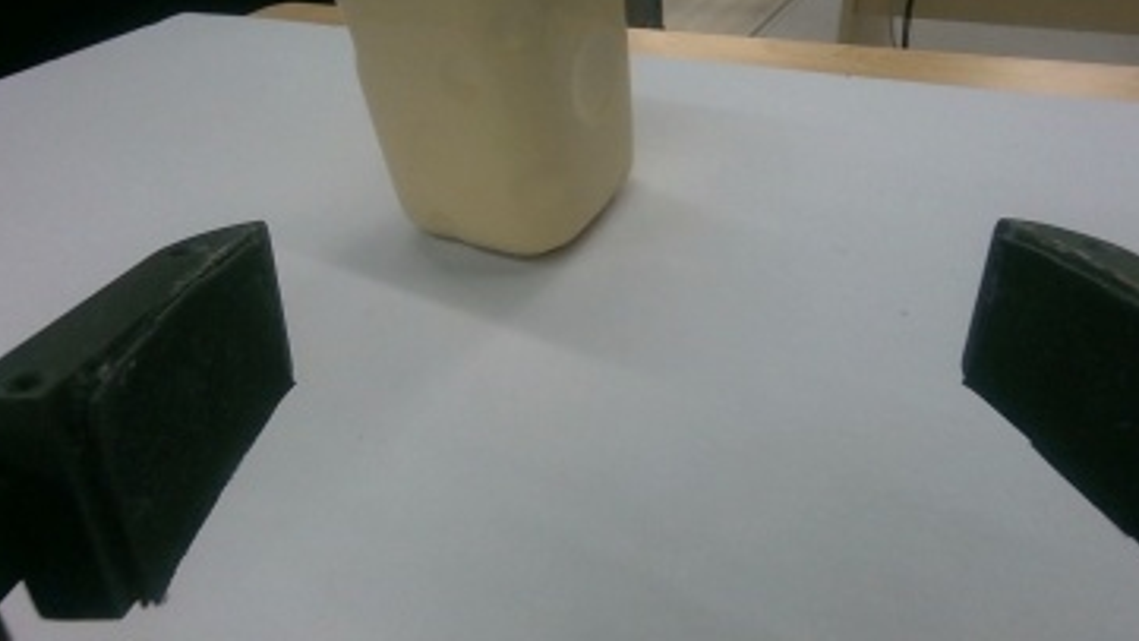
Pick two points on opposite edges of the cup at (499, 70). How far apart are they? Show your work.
Actual size ≈ 9.9 cm
Endpoints: (362, 80), (629, 61)
Size in pixels = √((629 − 362)² + (80 − 61)²) = 268 px
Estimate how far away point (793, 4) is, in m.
2.580
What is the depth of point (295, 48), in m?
0.518
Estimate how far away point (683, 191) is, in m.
0.299
